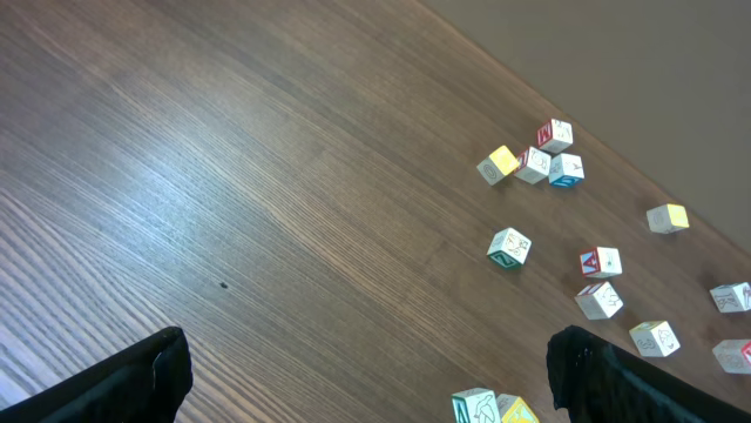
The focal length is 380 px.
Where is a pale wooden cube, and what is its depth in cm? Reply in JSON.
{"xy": [731, 351], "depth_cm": 45.3}
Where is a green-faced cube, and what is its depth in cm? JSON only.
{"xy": [512, 244], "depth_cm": 40.5}
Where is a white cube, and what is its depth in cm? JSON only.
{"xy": [653, 335], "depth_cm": 41.7}
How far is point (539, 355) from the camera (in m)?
0.402
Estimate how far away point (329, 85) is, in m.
0.447
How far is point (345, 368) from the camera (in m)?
0.345
